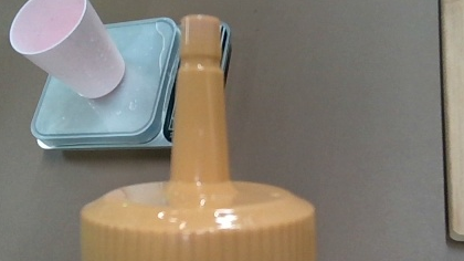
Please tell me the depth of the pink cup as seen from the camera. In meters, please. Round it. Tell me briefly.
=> Roughly 0.37 m from the viewpoint.
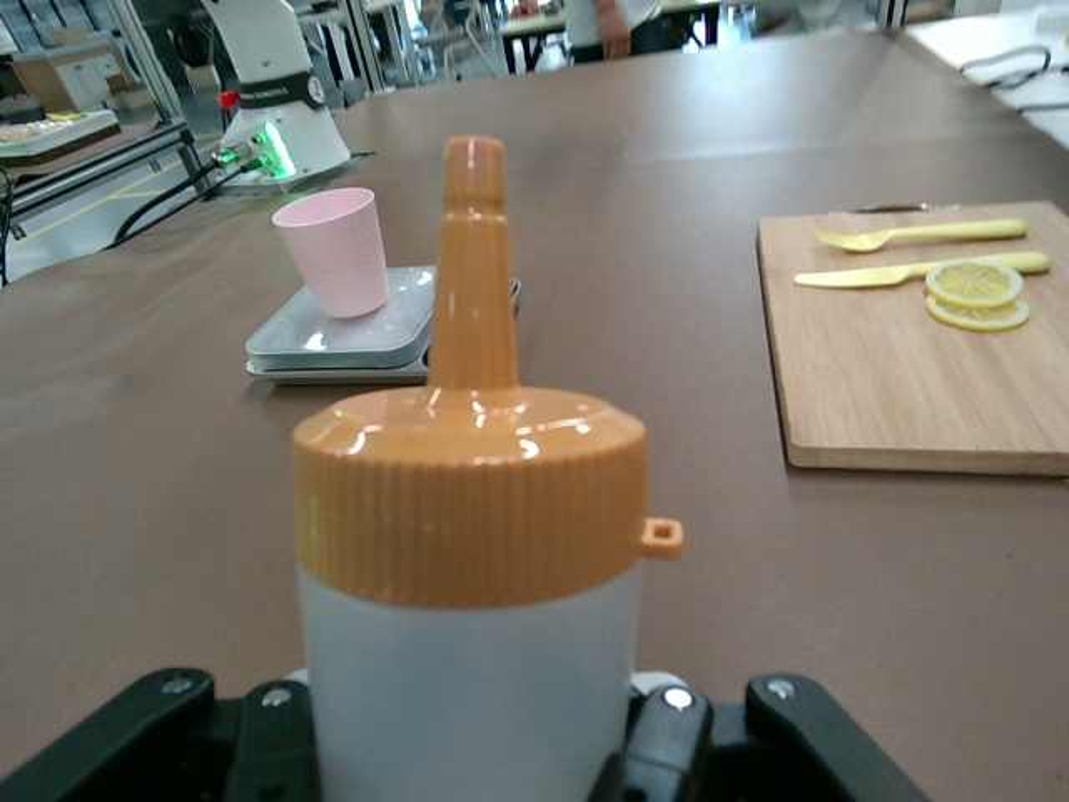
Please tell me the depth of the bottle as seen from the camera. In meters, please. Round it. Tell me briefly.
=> Roughly 0.07 m from the viewpoint.
